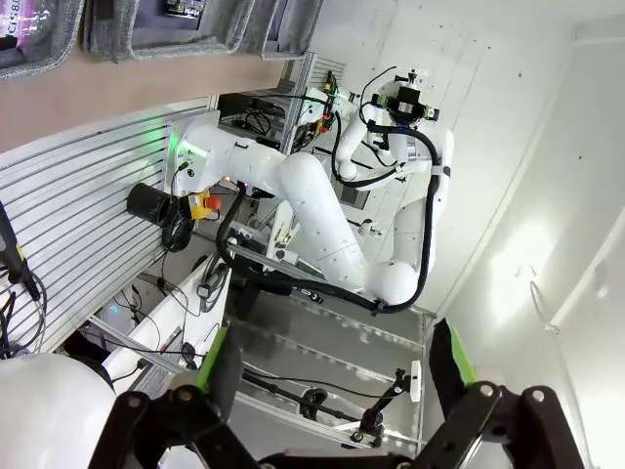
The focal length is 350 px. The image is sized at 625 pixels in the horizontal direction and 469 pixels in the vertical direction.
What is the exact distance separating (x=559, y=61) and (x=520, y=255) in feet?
6.796

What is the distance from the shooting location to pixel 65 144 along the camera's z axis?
49.0 centimetres

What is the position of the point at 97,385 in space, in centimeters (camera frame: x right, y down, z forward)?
(-17.7, 11.8, 23.2)

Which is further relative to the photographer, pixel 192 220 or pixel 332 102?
pixel 332 102

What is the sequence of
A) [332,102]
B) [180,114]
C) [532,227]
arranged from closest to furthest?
[180,114] → [332,102] → [532,227]

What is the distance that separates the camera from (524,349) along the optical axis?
223.6 cm

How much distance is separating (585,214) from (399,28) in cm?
243.2

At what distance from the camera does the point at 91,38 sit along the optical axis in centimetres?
29.9

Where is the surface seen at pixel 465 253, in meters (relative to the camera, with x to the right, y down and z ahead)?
(1.751, 0.165, 3.899)

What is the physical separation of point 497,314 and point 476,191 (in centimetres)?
137.0

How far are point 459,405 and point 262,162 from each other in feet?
2.631

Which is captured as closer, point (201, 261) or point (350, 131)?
point (201, 261)

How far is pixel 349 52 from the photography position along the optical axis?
327.3 centimetres

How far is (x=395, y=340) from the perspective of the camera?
4005mm

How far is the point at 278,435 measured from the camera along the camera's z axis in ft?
8.473

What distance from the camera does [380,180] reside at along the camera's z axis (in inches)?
72.70

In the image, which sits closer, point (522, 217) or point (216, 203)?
point (216, 203)

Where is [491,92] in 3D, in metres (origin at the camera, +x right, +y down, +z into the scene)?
(1.778, -1.482, 3.066)

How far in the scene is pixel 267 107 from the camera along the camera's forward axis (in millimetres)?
2354

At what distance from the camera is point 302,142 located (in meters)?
2.223

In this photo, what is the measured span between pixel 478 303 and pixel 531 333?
1.230 metres

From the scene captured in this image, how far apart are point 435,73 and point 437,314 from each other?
294.2 cm

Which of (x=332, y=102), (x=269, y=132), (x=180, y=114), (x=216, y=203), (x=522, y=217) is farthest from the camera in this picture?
(x=522, y=217)
